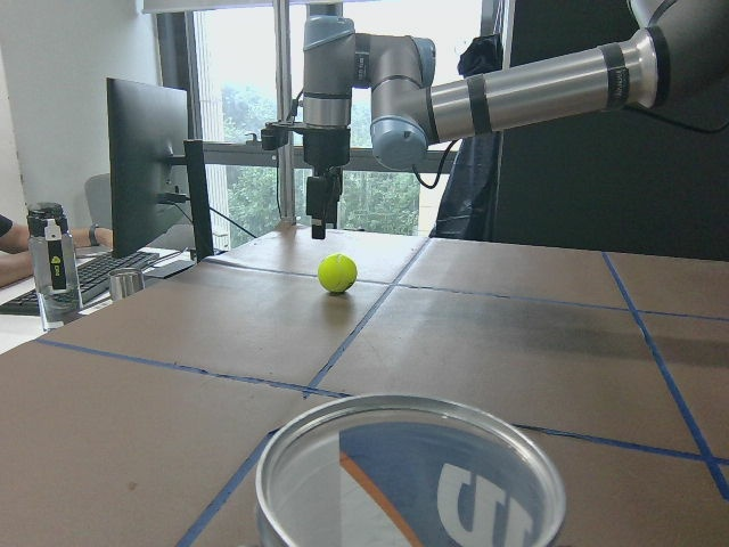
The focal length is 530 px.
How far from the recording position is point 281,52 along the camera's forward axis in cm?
132.4

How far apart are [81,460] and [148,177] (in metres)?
0.726

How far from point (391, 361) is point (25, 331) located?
0.739 meters

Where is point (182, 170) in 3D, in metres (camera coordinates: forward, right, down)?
(1.271, -0.437, -0.255)

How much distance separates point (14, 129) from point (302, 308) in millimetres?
1786

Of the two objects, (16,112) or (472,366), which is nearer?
(472,366)

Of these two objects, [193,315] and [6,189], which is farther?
[6,189]

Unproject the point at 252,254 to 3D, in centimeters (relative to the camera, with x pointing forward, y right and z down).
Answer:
(115.4, -24.5, -4.8)

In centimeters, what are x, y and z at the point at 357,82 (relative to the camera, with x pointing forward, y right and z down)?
(73.1, -1.1, -26.7)

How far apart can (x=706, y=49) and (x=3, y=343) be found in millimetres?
1126

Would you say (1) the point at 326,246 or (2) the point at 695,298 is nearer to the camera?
(2) the point at 695,298

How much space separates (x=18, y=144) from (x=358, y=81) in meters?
1.850

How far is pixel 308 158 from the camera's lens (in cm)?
76.7

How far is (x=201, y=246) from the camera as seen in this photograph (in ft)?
4.038

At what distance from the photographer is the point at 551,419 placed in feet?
1.791

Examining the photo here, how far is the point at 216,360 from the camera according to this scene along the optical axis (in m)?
0.666

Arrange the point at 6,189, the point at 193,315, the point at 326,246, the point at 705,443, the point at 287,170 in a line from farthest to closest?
the point at 6,189 → the point at 287,170 → the point at 326,246 → the point at 193,315 → the point at 705,443

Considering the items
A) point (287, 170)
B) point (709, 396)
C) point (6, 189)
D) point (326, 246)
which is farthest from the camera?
point (6, 189)

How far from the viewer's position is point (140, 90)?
1012 mm

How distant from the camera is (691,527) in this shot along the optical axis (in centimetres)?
40.5

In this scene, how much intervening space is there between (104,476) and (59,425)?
110 millimetres

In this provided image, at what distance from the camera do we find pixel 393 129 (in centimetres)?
65.0

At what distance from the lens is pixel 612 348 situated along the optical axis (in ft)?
2.354
